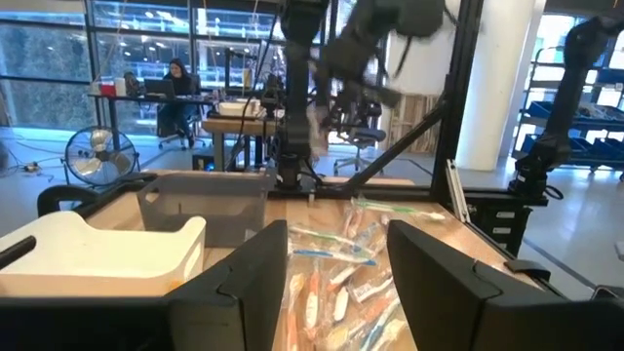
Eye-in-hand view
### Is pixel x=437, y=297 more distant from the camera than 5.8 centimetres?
Yes.

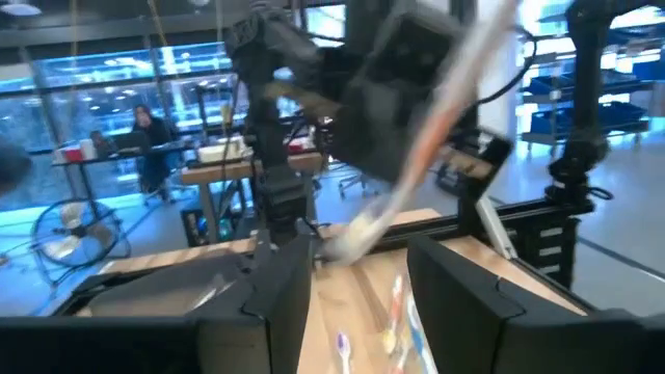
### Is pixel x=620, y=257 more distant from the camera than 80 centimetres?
Yes.

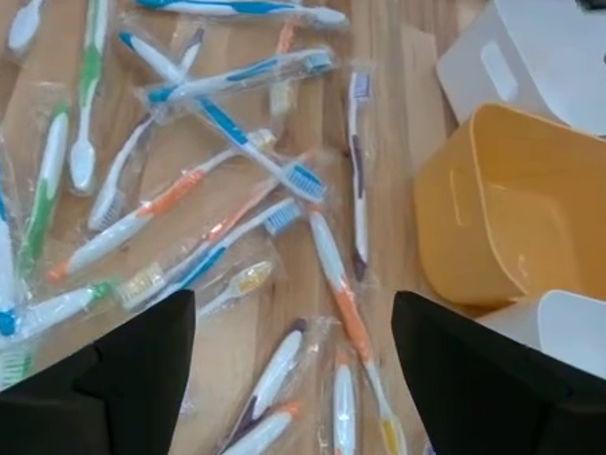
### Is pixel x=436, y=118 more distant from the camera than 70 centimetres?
No.

